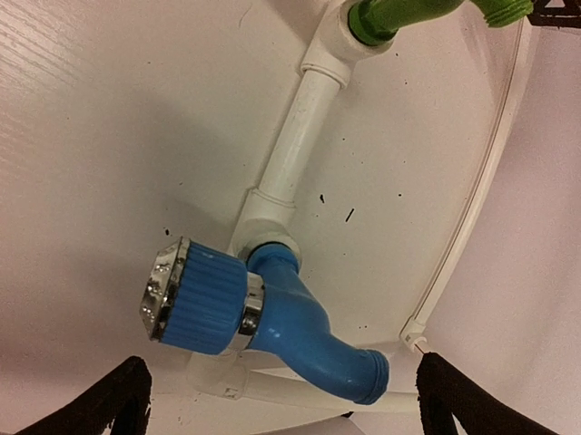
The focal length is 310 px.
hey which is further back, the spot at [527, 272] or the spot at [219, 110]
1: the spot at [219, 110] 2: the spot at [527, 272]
2
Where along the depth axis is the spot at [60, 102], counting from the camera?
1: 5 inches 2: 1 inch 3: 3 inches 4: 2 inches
1
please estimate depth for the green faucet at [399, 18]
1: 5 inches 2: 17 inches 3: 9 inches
1
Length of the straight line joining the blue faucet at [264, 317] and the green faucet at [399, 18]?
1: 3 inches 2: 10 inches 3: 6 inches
3
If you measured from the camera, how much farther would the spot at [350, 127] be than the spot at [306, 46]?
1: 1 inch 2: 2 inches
2
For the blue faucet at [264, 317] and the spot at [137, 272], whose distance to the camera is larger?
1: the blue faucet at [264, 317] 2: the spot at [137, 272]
2
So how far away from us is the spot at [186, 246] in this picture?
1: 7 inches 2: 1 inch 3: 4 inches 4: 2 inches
3
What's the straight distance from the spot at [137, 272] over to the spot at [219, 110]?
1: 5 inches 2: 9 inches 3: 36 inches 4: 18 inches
1
